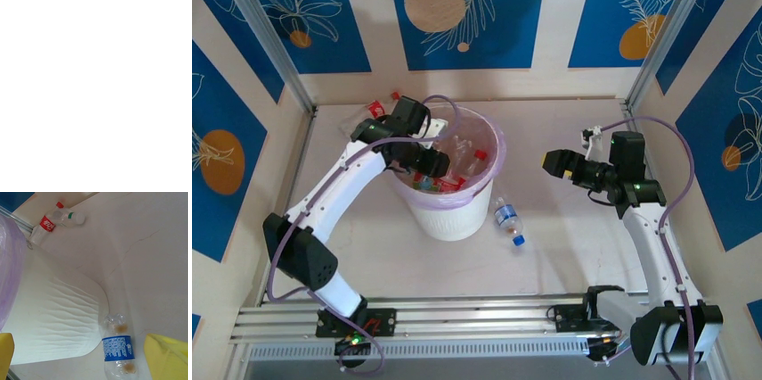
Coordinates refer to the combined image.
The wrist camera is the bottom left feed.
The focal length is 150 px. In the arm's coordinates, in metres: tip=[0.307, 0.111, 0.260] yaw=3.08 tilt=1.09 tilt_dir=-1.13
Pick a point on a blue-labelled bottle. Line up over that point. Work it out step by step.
Blue-labelled bottle: at (119, 348)
Where the gripper would land: (177, 350)
Offset right in the picture ≈ -0.081 m
Offset up in the picture ≈ 0.002 m
Picture right, in the arm's axes = (cos(yaw), sin(yaw)) = (cos(3.08), sin(3.08)) = (-0.998, 0.062)
Picture up, in the arm's axes = (-sin(yaw), cos(yaw)) = (-0.062, -0.998)
Move = offset right · picture right + offset up · picture up = -0.081 · (-0.998, 0.062) + 0.002 · (-0.062, -0.998) = (0.081, -0.007) m
Goal = tip + move = (0.307, 0.111) + (0.081, -0.007) = (0.388, 0.104) m
Length of the move = √(0.081² + (-0.007)²) = 0.081 m
Lined up to begin with (within 0.02 m)? 0.081 ≥ 0.02, so no
